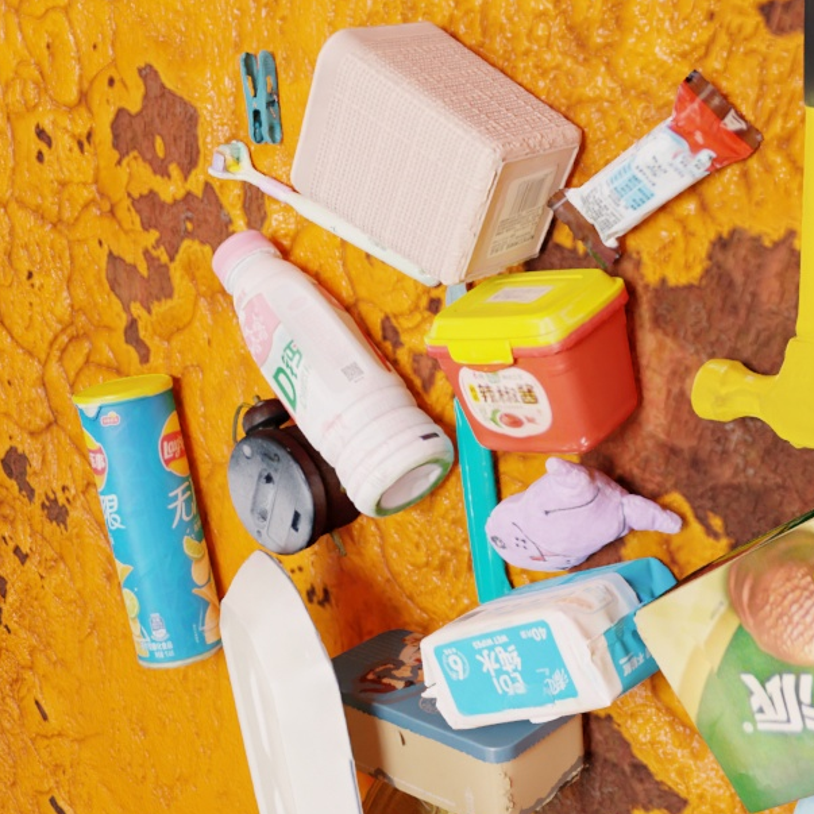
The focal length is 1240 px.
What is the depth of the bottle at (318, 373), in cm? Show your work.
Edges: (219, 247), (423, 498)
Actual size across the line of sight ≈ 19.6 cm
Apparent size = √((423 - 219)² + (498 - 247)²) = 323 px
Depth = focal length · actual size / apparent size = 1240 · 19.6 / 323 = 75.2 cm
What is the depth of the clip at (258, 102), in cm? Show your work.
Edges: (258, 52), (269, 143)
Actual size across the line of sight ≈ 5.6 cm
Apparent size = √((269 - 258)² + (143 - 52)²) = 92 px
Depth = focal length · actual size / apparent size = 1240 · 5.6 / 92 = 75.5 cm
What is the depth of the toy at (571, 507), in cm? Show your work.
Edges: (504, 561), (662, 506)
Actual size across the line of sight ≈ 9.0 cm
Apparent size = √((662 - 504)² + (561 - 506)²) = 167 px
Depth = focal length · actual size / apparent size = 1240 · 9.0 / 167 = 66.8 cm
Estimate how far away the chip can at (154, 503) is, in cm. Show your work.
Edges: (119, 379), (190, 664)
Actual size across the line of sight ≈ 21.8 cm
Apparent size = √((190 - 119)² + (664 - 379)²) = 294 px
Depth = focal length · actual size / apparent size = 1240 · 21.8 / 294 = 91.9 cm
